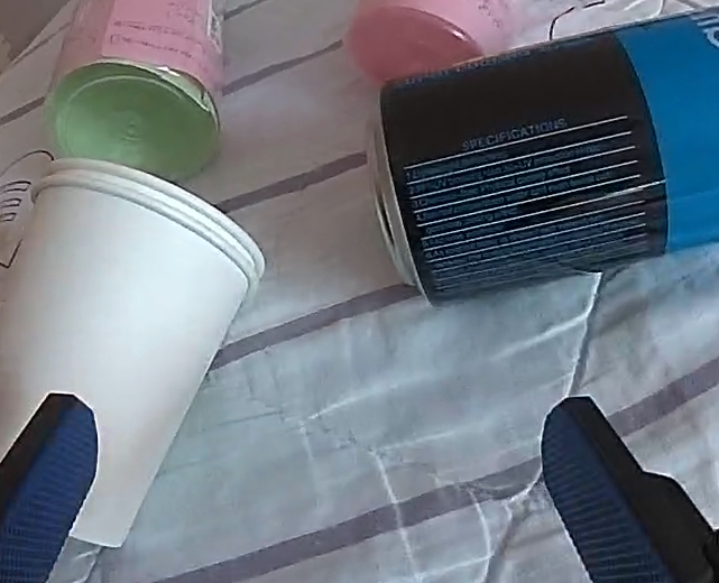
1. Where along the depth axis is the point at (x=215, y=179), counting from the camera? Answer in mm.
About 256 mm from the camera.
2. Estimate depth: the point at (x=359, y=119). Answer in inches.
About 10.0 in.
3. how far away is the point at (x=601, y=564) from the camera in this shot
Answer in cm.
The depth is 9.1 cm.
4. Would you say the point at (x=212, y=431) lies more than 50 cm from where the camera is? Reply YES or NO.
NO
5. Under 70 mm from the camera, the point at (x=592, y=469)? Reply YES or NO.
NO
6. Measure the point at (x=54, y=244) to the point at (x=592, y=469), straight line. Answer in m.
roughly 0.141 m
